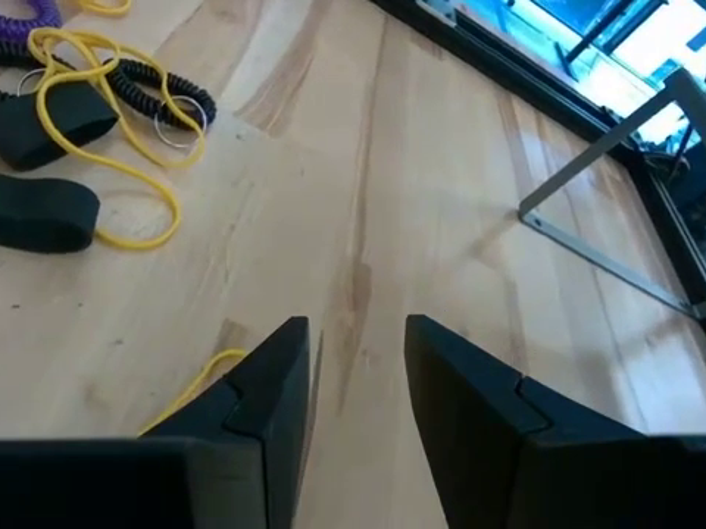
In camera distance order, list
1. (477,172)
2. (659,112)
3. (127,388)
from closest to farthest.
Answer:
(127,388), (659,112), (477,172)

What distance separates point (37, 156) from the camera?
0.178 meters

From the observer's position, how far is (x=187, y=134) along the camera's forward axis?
0.792 feet

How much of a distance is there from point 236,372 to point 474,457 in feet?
0.129

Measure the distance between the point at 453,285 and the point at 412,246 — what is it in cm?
3.4

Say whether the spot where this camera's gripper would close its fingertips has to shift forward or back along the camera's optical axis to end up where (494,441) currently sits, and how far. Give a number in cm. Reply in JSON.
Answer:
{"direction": "back", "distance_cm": 4.1}

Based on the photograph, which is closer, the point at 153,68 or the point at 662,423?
the point at 153,68

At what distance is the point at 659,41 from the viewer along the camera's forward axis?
3837mm

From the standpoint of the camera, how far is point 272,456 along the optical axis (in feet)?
0.198

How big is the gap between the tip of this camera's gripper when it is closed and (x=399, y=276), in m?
0.159

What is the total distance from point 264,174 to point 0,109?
120mm

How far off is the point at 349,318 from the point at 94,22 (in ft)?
0.697

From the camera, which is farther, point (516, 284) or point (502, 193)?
point (502, 193)

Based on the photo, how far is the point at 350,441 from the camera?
195 mm

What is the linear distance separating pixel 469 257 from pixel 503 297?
0.032 meters

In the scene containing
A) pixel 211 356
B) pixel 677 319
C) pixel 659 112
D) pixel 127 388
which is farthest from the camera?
pixel 677 319

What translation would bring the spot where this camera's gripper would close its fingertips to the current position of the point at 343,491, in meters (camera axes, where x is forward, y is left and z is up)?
(0.072, 0.007, -0.068)

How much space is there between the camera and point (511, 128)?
18.59 inches

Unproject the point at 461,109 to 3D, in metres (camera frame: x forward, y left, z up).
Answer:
(0.439, -0.097, 0.140)

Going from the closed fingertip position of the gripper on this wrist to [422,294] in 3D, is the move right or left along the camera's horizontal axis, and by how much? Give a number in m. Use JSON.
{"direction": "right", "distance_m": 0.035}

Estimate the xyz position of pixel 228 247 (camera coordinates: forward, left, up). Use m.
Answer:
(0.216, 0.057, 0.008)

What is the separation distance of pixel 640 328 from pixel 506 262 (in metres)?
0.134

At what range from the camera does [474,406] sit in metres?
0.074

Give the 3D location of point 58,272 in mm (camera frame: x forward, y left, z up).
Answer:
(169, 108, -3)

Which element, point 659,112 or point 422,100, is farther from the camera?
point 422,100

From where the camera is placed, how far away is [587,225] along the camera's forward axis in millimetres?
437

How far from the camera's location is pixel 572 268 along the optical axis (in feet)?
1.240
